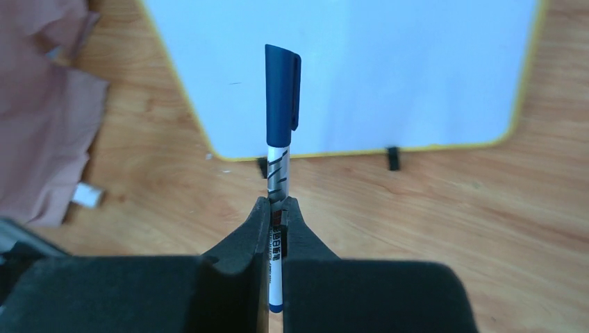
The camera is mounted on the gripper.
In this image, the depth of the surface at (422, 162) is roughly 35.0 cm.
The segment joining the surface at (551, 172) and the surface at (422, 162) has a length of 12.5 cm.
Of the surface at (62, 214) and the surface at (468, 236), the one nearer the lens is the surface at (468, 236).
In this image, the surface at (119, 186) is behind the surface at (497, 21) by roughly 25.6 cm.
The surface at (248, 15) sits 27.7 cm from the camera.
The estimated depth of the surface at (551, 172) from the camera is 30.7 cm.
